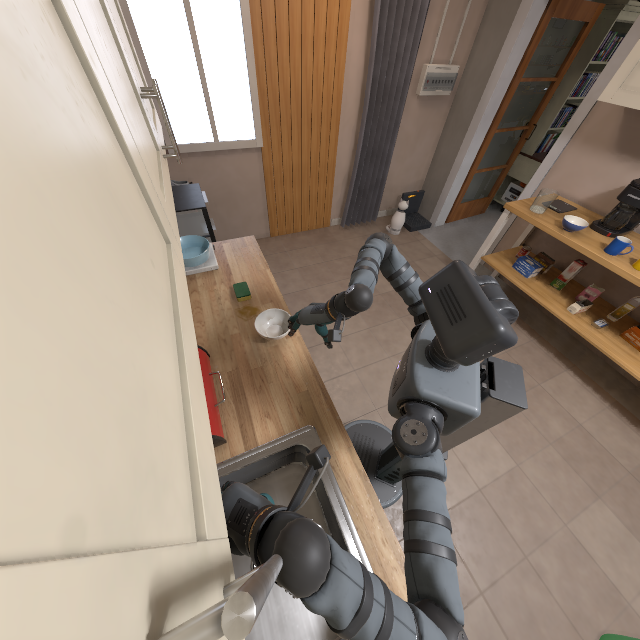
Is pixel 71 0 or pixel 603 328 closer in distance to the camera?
pixel 71 0

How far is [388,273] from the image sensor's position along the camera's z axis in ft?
2.396

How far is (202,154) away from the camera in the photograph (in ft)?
7.325

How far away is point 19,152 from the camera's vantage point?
122mm

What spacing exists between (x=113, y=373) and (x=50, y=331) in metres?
0.046

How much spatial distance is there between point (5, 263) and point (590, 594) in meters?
2.351

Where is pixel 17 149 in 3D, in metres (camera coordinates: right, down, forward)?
(-0.144, -0.081, 0.121)

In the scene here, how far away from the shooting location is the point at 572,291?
2.116 m

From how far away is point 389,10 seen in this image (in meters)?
1.946

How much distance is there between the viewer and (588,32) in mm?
2411

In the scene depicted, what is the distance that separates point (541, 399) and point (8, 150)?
8.756 feet

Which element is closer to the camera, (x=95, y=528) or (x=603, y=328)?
(x=95, y=528)

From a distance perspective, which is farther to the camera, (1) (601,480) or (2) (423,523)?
(1) (601,480)

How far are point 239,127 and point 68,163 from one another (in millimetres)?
2611

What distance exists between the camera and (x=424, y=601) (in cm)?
35.9

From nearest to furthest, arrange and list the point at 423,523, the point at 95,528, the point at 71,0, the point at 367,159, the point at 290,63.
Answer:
the point at 95,528, the point at 71,0, the point at 423,523, the point at 290,63, the point at 367,159

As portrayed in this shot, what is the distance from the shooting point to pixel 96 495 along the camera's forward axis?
10.5cm

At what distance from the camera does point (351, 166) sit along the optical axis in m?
2.862

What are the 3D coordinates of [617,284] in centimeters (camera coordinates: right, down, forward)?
(234.2, -27.9, 199.9)

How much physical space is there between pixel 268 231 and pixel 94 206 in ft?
9.991

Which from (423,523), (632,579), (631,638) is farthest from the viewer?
(632,579)

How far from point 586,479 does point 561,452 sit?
0.168m

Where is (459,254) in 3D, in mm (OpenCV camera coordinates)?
(1698, -797, 3090)
